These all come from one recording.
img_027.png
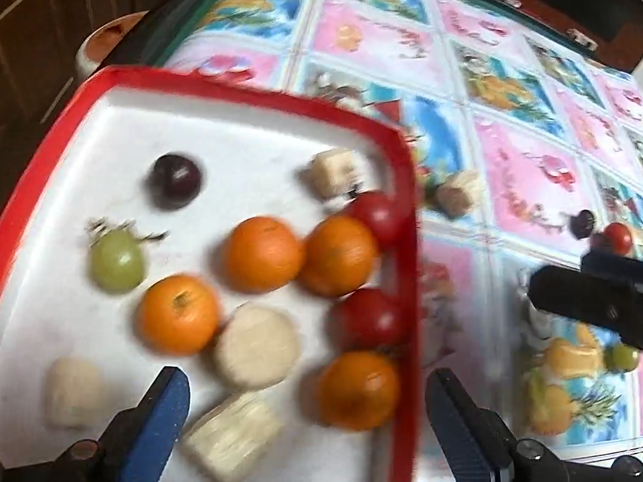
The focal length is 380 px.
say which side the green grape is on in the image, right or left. left
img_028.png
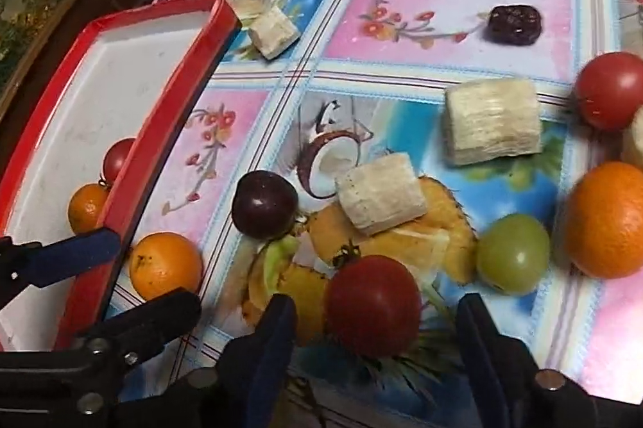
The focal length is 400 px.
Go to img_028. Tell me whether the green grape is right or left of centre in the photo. right
